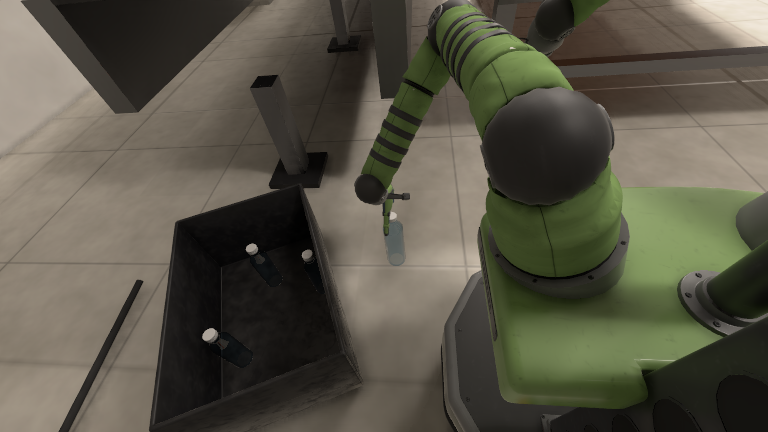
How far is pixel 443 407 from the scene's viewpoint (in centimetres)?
87.9

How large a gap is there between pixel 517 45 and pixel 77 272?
179.2 centimetres

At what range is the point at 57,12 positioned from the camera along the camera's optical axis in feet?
3.124

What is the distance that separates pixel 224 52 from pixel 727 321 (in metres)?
3.386

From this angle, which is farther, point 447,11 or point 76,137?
point 76,137

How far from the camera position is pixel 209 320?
3.352 feet

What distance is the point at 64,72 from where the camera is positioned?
2.334 m

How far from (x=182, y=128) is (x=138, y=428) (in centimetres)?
169.5

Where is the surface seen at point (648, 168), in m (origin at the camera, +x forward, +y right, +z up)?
(1.383, 1.172, 0.210)

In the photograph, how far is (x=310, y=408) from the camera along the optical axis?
0.909 metres

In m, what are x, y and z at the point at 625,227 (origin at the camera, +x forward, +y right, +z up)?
(0.395, 0.306, -0.015)

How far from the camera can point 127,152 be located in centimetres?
187.7

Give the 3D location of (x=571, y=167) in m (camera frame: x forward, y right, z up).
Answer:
(0.278, 0.167, 0.043)

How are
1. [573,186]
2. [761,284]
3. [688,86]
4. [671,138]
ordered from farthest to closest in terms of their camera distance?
[688,86] → [671,138] → [761,284] → [573,186]

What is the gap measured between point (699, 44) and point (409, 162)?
2.163m

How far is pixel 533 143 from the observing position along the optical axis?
0.282 m

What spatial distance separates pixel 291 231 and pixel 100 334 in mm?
759

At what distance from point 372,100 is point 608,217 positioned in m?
1.838

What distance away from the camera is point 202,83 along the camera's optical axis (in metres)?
2.393

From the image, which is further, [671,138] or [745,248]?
[671,138]

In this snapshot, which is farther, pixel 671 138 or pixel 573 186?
pixel 671 138

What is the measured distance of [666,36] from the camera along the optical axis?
2152 mm

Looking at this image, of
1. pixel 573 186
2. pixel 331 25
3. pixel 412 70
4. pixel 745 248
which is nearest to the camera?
pixel 573 186
